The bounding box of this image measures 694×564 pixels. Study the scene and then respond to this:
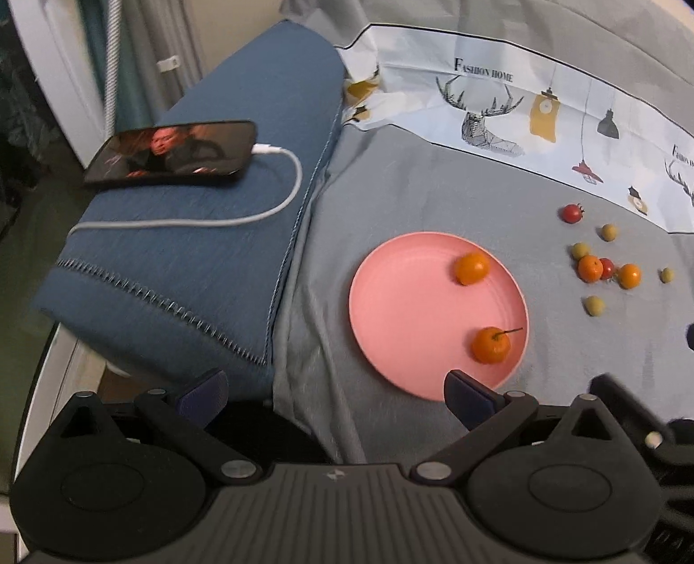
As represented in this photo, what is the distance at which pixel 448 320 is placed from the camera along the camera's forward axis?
0.344 meters

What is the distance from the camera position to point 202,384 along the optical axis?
111mm

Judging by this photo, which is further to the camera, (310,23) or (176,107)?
(310,23)

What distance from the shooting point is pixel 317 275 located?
34.4 cm

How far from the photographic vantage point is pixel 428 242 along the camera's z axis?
0.383m

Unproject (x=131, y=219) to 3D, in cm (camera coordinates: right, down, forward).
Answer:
(-16.2, -4.9, 21.1)

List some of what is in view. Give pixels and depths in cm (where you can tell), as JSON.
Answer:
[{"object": "blue cushion", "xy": [204, 270], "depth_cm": 22.0}, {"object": "white charging cable", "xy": [240, 221]}, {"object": "printed white cloth", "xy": [526, 114], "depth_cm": 55.1}, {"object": "phone", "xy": [173, 152], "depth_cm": 24.1}, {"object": "pink plate", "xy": [410, 315], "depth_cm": 34.6}, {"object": "stem", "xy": [499, 336], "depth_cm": 30.7}]

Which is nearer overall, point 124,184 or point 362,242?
point 124,184

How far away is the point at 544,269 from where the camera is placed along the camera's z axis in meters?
0.392

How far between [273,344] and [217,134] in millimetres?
199

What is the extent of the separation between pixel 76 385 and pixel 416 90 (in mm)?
1187

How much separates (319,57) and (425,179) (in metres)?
0.261

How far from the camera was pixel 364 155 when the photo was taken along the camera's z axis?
1.549 ft

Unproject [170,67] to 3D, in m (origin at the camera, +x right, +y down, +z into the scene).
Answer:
(-0.385, -0.480, 0.548)

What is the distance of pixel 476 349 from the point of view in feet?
1.025

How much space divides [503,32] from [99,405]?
74.6cm

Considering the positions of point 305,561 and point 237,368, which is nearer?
point 305,561

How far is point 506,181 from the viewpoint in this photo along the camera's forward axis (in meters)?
0.482
